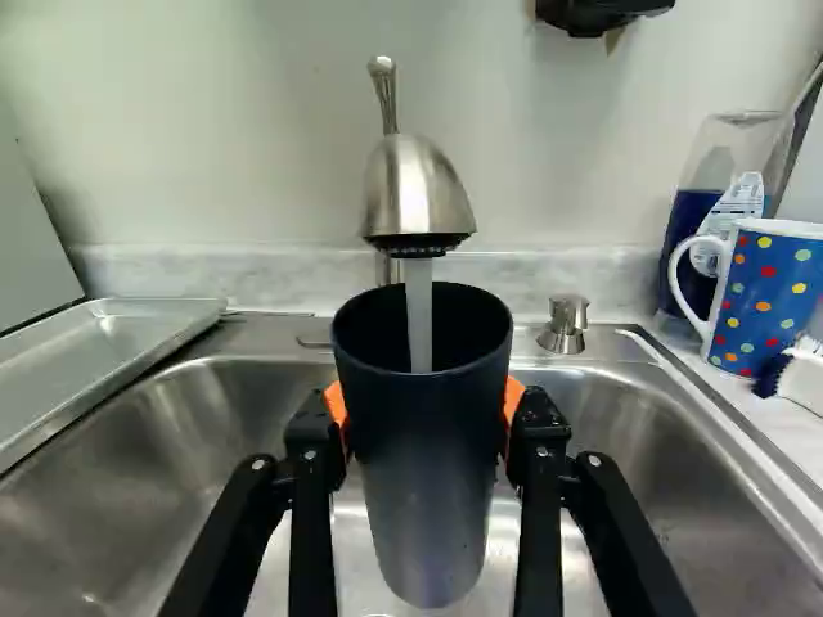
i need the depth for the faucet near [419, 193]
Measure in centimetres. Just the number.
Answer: 12.2
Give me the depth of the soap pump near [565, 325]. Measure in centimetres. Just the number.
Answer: 34.8
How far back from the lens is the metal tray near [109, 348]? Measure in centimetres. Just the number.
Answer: 38.5
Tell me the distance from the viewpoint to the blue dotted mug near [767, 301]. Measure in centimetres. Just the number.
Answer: 27.4
